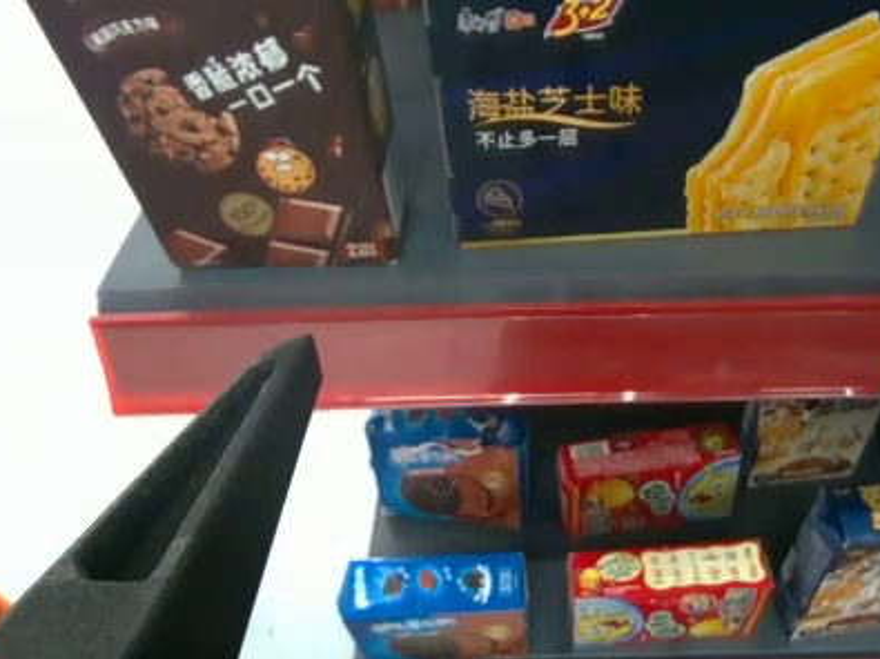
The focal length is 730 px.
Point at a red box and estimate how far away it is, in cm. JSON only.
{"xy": [644, 479], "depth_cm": 59.5}
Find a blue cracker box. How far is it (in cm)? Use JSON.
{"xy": [433, 608], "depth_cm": 51.4}
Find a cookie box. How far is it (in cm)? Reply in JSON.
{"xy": [863, 568], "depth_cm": 50.2}
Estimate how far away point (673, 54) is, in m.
0.225
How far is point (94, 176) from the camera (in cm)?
187.8
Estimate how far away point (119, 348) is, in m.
0.270
